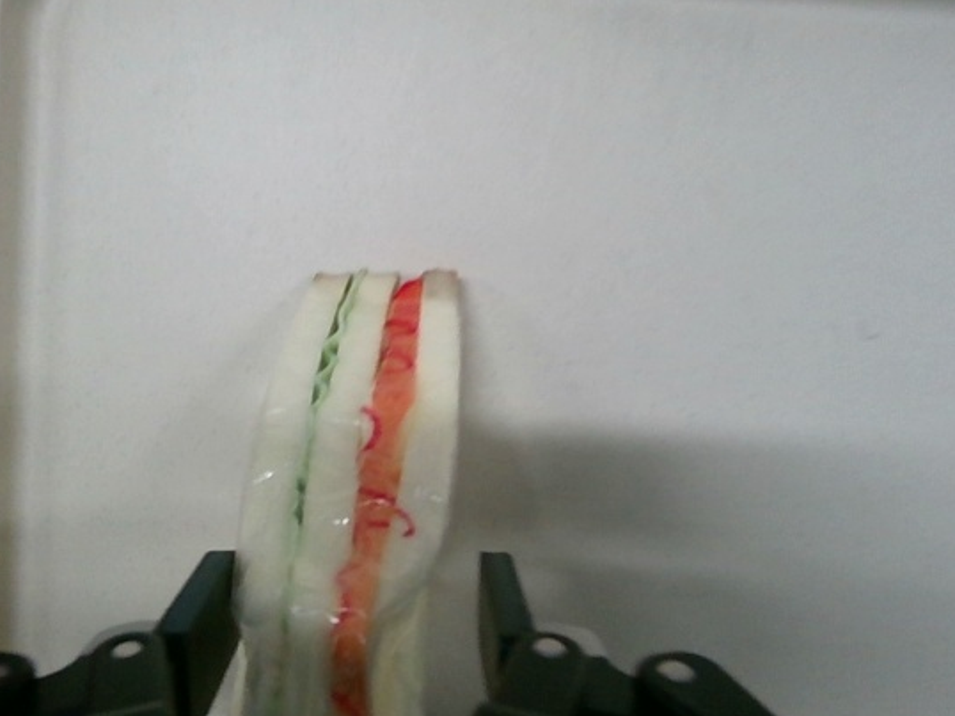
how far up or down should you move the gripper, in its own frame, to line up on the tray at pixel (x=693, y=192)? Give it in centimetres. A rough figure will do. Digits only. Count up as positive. 9
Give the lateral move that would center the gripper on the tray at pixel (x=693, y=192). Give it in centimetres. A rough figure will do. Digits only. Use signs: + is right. 10
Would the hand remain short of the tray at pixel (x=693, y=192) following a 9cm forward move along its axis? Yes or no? no
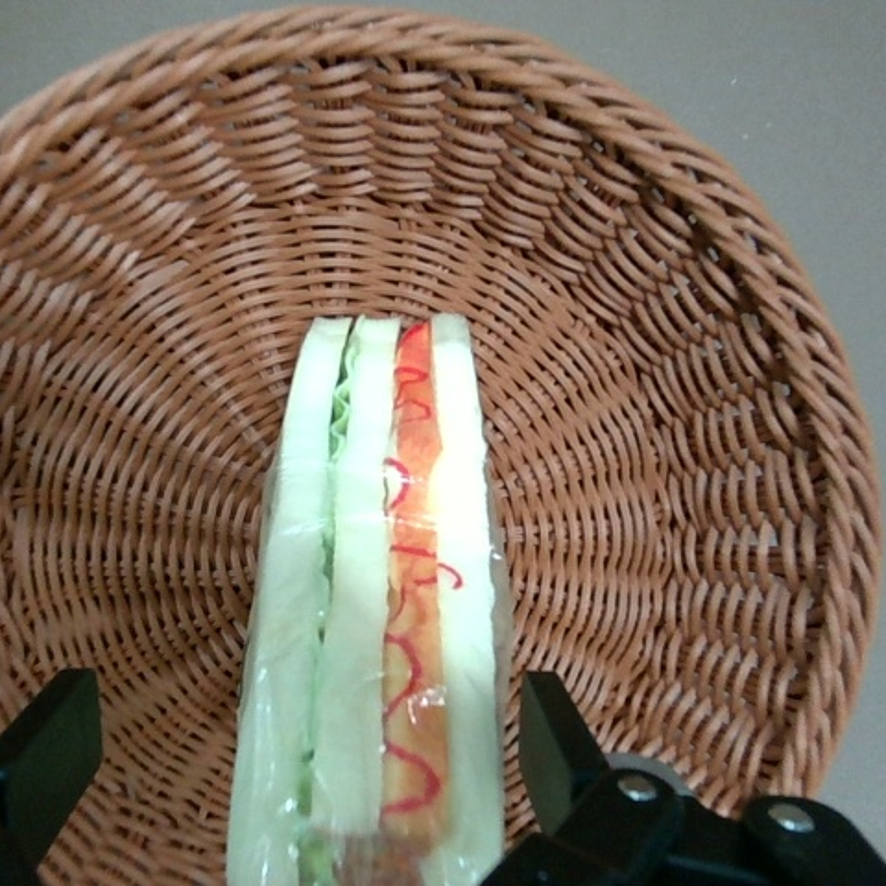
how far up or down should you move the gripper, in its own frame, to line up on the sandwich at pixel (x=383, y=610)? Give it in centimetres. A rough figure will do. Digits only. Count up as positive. 2
